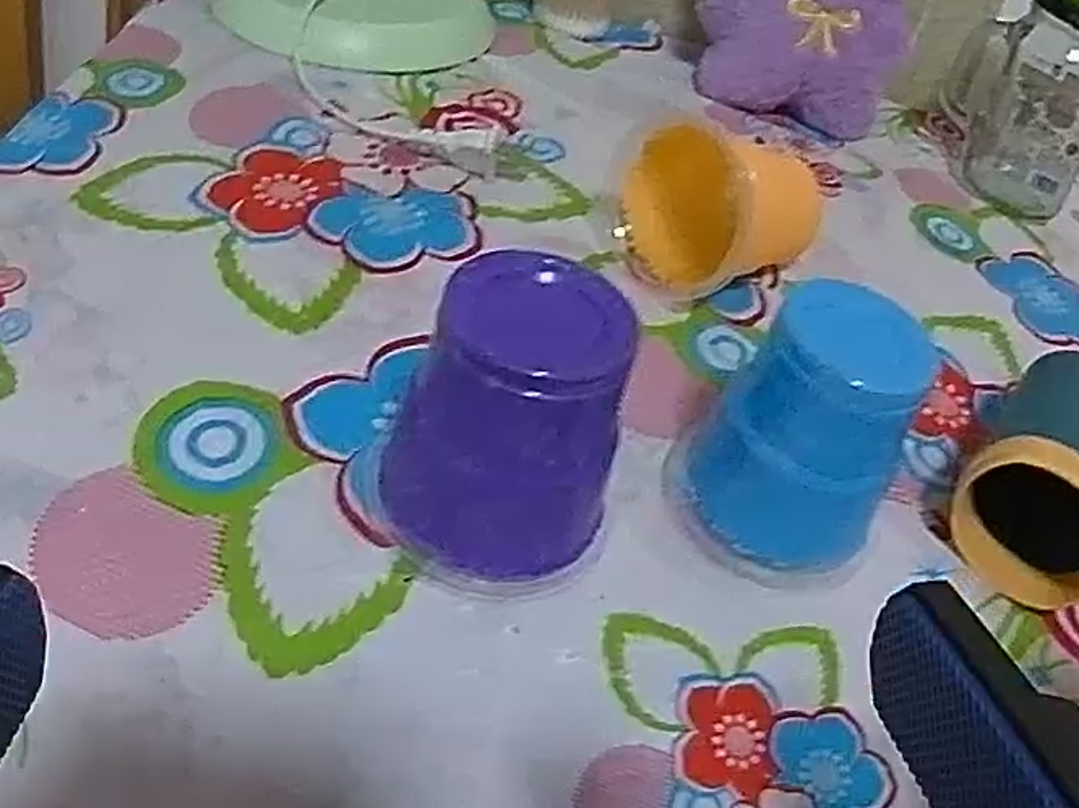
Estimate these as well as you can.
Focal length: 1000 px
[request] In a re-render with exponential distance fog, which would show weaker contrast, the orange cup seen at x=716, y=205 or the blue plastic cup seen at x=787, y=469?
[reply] the orange cup
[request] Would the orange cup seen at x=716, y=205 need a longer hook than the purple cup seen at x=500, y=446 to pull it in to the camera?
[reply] yes
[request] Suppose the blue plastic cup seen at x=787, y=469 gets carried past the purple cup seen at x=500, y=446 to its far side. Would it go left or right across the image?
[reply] left
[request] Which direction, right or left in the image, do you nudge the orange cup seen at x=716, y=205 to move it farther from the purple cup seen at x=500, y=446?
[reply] right
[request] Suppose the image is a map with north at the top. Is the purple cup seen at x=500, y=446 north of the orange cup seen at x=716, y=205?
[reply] no
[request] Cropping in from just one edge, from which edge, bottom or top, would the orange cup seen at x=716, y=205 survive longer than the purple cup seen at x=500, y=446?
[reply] bottom
